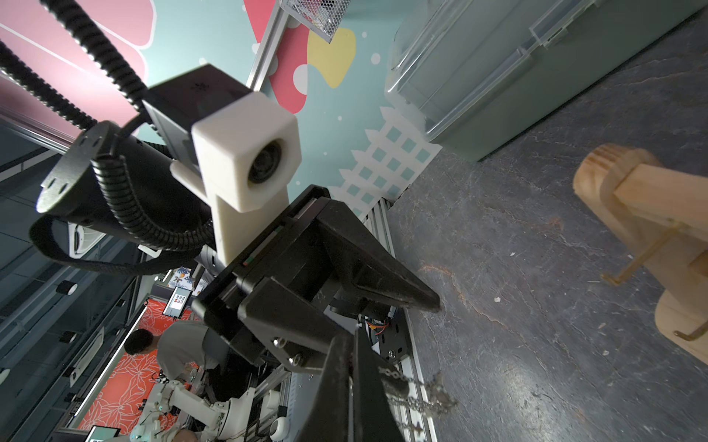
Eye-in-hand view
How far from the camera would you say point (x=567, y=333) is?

It's about 25.0 cm away.

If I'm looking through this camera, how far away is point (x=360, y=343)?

It's roughly 8.9 cm from the lens.

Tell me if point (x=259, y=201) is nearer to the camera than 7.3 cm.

No

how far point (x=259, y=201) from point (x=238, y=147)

I get 2.5 cm.

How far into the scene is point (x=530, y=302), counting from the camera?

Close to 28.9 cm.

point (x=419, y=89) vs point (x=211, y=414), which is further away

The farther one is point (x=211, y=414).

